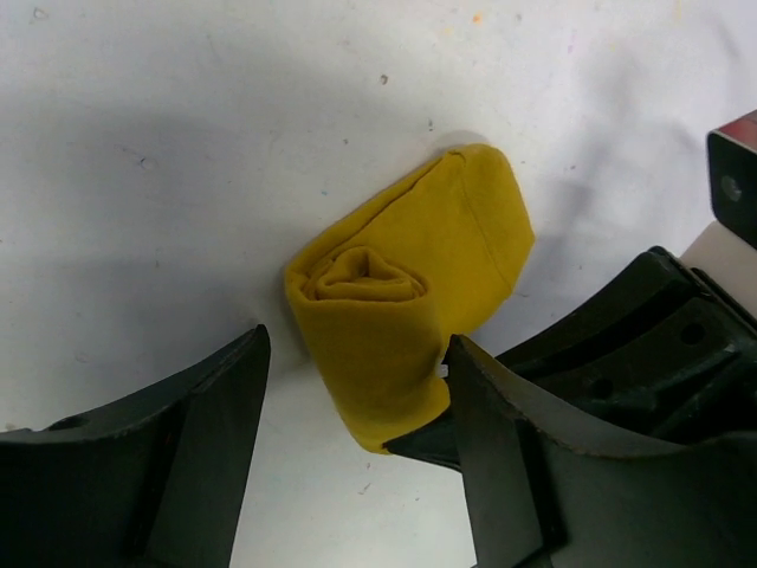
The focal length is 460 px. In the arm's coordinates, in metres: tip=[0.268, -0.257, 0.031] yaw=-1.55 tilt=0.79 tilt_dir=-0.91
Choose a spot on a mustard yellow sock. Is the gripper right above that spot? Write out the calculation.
Mustard yellow sock: pixel (414, 269)
Where the gripper would land: (358, 342)
Gap right in the picture ≈ 0.031 m
Gap up in the picture ≈ 0.014 m
Picture right, in the arm's axes = (cos(yaw), sin(yaw)) = (cos(-1.55), sin(-1.55)) = (0.021, -1.000)
Picture up, in the arm's axes = (-sin(yaw), cos(yaw)) = (1.000, 0.021)
Move = gap right × picture right + gap up × picture up = 0.031 × (0.021, -1.000) + 0.014 × (1.000, 0.021) = (0.015, -0.031) m
Goal = tip + move = (0.268, -0.257) + (0.015, -0.031) = (0.283, -0.288) m
Length of the move = √(0.015² + (-0.031)²) = 0.034 m
Lined up (within 0.02 m)? 0.034 ≥ 0.02, so no
